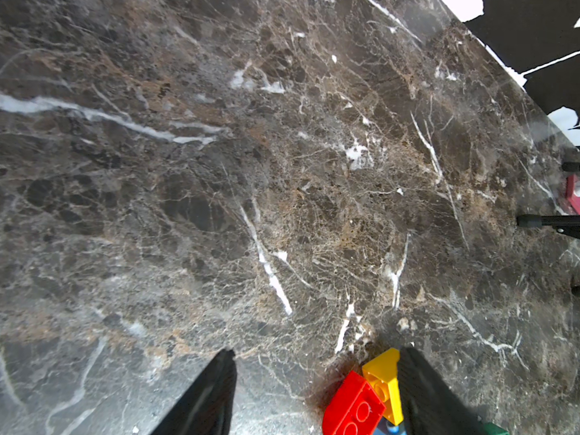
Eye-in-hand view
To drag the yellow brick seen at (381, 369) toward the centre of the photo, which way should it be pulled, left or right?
Left
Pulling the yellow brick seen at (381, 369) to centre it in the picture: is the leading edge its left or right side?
Left
